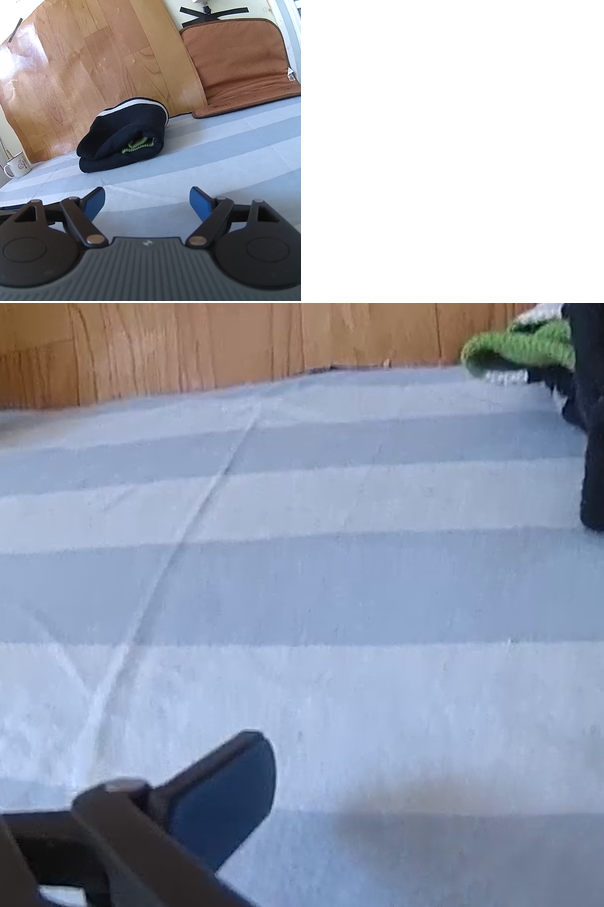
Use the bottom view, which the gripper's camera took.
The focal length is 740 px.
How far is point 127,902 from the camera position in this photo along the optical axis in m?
0.083

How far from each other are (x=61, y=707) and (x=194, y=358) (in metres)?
0.328

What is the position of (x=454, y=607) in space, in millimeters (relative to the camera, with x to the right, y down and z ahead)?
(46, 1, 224)

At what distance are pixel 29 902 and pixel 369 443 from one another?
29.8 cm

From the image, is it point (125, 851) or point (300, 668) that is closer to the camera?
point (125, 851)

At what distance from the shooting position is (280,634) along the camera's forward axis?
0.232 meters

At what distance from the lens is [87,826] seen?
0.093 metres

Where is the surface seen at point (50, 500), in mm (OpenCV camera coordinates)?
(-131, -50, 362)

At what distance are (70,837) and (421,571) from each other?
17.1cm

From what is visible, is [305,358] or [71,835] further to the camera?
[305,358]

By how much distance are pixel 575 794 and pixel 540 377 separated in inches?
8.63

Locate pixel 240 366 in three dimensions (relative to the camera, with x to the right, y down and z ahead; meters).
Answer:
(-0.046, -0.157, 0.480)

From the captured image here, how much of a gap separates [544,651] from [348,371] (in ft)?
1.004

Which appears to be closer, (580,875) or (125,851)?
(125,851)

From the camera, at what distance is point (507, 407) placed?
13.81 inches

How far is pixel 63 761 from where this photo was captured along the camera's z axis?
205mm

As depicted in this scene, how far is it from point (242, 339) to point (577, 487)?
0.931 ft

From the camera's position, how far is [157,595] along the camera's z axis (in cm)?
26.5

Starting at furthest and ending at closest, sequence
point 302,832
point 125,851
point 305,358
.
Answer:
point 305,358 → point 302,832 → point 125,851

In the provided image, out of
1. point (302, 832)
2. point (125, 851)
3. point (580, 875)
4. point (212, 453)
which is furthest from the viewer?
point (212, 453)

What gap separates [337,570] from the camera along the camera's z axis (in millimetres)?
255

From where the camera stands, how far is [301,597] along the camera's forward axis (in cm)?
24.6

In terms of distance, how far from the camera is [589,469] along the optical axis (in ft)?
0.807
